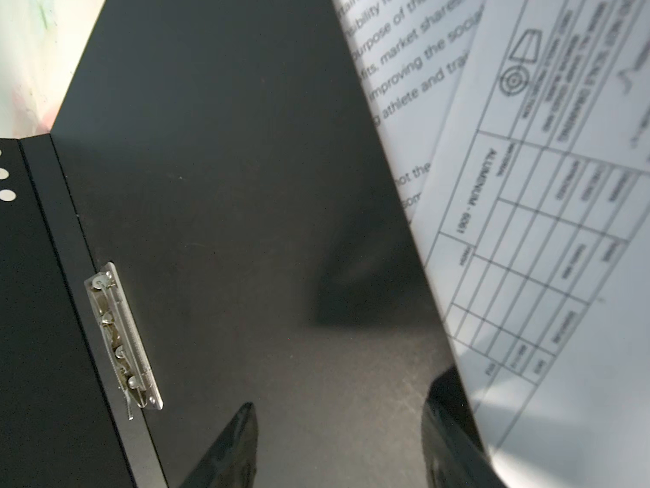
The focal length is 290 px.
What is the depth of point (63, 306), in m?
0.193
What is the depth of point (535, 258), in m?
0.074
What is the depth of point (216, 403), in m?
0.161
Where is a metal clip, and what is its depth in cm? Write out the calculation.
Pixel: (111, 310)
Endpoints: (97, 273), (145, 408)
Apparent span = √((145 - 97)² + (408 - 273)²) = 143 px
Physical span ≈ 9.2 cm
Distance from the camera = focal length × physical span / apparent span = 290 × 9.2 / 143 = 18.7 cm
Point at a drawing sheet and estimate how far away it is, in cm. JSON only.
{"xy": [576, 222], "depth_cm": 6.8}
